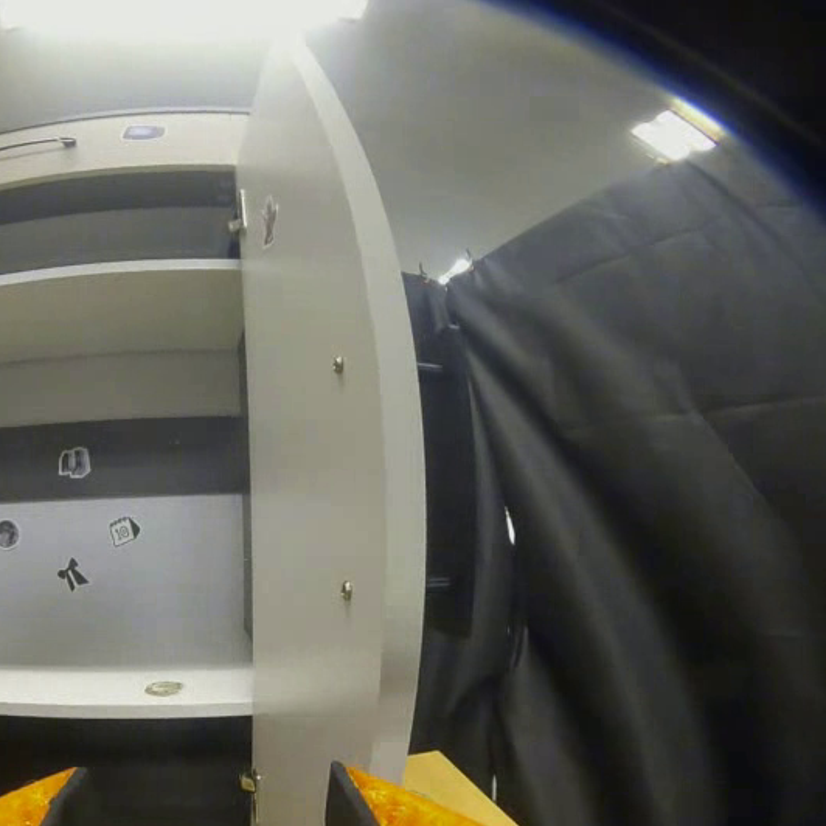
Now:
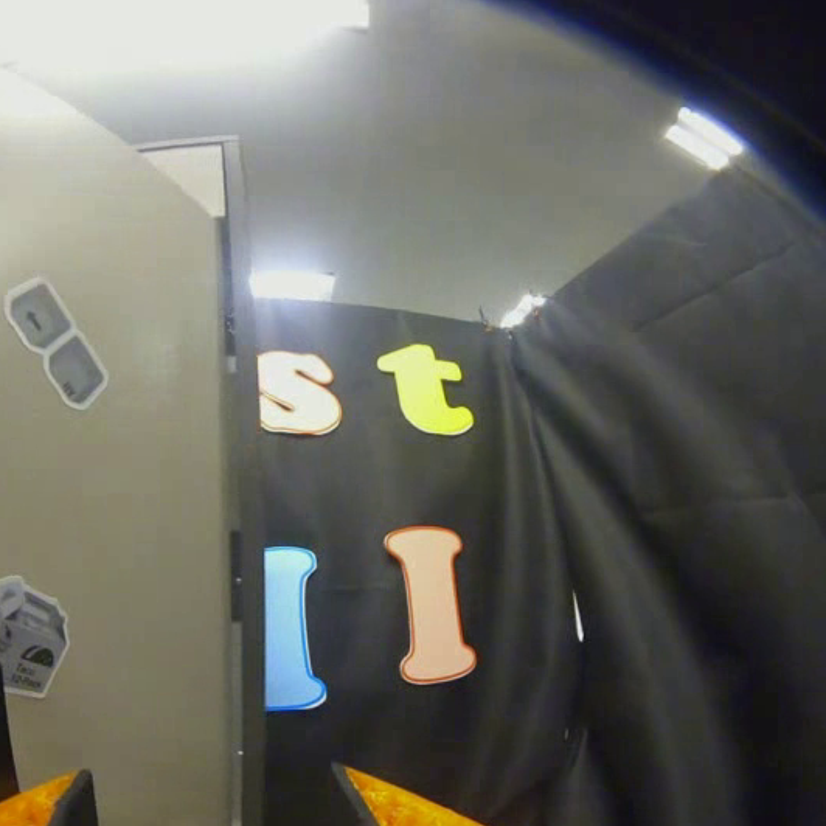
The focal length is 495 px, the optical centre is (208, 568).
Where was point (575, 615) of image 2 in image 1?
[506, 520]
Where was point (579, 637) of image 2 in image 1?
[512, 539]
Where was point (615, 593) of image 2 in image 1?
[544, 502]
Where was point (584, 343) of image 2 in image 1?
[513, 294]
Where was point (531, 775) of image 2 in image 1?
[481, 668]
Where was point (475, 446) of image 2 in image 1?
hidden
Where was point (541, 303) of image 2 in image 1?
[476, 261]
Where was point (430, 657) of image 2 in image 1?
hidden
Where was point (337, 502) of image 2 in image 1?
hidden
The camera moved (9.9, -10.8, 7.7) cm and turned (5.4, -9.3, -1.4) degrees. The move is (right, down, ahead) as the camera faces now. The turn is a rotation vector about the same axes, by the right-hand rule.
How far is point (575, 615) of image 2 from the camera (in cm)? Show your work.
In image 1: (506, 520)
Lens distortion: too large to triangulate
Depth: about 70.1 cm
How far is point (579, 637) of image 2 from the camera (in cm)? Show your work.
In image 1: (512, 539)
Lens distortion: too large to triangulate
Depth: about 68.9 cm
